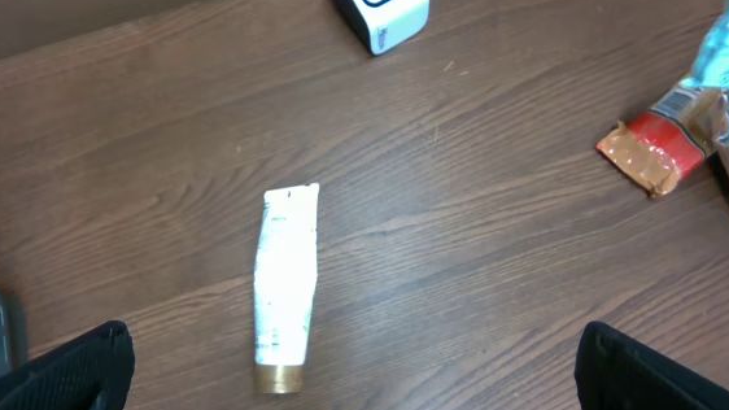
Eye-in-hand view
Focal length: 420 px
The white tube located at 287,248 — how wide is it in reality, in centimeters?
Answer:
Something like 6 cm.
